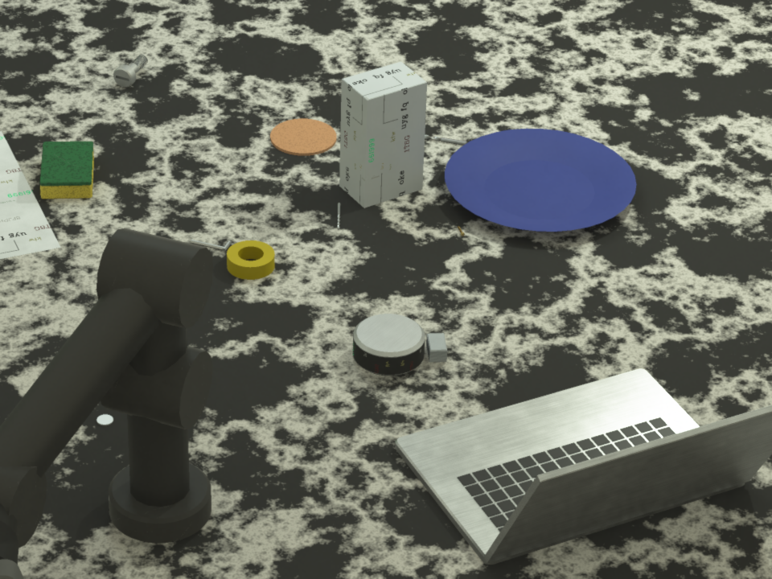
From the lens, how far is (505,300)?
2.939 metres

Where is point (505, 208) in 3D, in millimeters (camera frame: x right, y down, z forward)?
(155, -105, 3101)

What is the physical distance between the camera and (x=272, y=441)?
2.701 meters

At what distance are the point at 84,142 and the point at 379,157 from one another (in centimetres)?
40.2

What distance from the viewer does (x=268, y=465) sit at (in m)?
2.666

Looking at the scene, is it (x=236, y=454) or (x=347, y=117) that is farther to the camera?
(x=347, y=117)

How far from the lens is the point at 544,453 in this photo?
2.676 metres

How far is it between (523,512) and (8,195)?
0.987 meters

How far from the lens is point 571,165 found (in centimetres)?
319.1

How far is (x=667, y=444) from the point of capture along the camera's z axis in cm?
241.7

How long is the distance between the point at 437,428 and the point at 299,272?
14.23 inches

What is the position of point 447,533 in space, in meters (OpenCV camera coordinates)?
(0.066, 0.263, 2.579)

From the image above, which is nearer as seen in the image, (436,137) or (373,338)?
(373,338)

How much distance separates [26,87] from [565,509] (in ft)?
3.960

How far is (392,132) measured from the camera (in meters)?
3.057

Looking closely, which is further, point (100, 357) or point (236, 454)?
point (236, 454)

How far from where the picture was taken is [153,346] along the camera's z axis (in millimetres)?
2430
